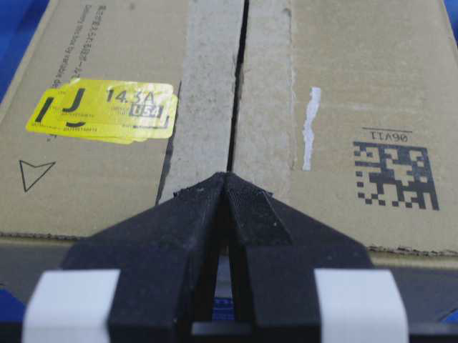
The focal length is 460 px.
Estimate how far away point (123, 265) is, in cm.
7.4
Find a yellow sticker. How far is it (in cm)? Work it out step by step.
Location: (108, 108)
Endpoints: (35, 106), (175, 115)
Apparent size = √((175 − 35)² + (115 − 106)²) = 140 px
Real size ≈ 6.1 cm
Depth = focal length × real size ÷ apparent size = 460 × 6.1 ÷ 140 = 20.0 cm
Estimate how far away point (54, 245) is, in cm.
17.4
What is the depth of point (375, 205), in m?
0.17
